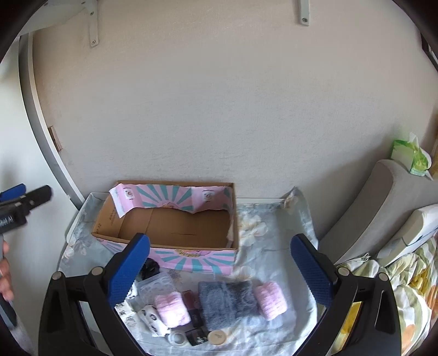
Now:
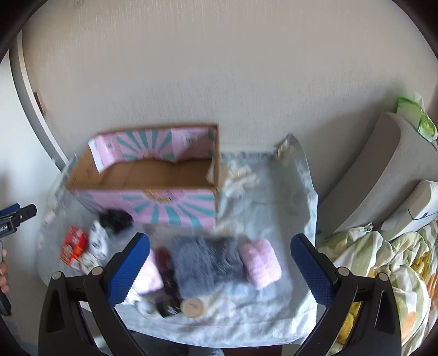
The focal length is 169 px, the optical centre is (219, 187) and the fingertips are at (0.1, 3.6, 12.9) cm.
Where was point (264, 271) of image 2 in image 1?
[274, 307]
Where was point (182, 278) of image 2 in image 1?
[209, 315]
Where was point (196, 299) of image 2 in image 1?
[219, 331]
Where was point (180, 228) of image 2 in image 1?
[202, 274]
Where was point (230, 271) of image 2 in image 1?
[247, 308]
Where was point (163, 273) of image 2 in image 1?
[190, 311]
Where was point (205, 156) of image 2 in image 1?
[221, 209]
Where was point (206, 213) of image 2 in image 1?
[226, 263]
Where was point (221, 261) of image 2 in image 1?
[240, 301]
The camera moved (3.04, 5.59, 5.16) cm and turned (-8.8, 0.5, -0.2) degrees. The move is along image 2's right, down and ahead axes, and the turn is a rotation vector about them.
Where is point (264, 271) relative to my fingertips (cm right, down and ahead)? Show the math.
Match in image 1: (274, 307)
Lens distortion: too large to triangulate
Depth ≈ 21.2 cm
Right of the camera ≈ 6.5 cm
Down from the camera ≈ 12.0 cm
From the fingertips = (right, down, depth) - fingertips = (6.5, 12.0, 21.2) - (0.1, 3.6, 12.9) = (6.4, 8.4, 8.3) cm
If I closed now, would that point be between the fingertips? no
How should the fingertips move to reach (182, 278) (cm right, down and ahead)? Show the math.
Match in image 1: (209, 315)
Lens distortion: too large to triangulate
Depth ≈ 19.8 cm
Right of the camera ≈ -4.9 cm
Down from the camera ≈ 12.1 cm
From the fingertips = (right, down, depth) - fingertips = (-4.9, 12.1, 19.8) - (0.1, 3.6, 12.9) = (-5.0, 8.5, 6.9) cm
If I closed now, would that point be between the fingertips? no
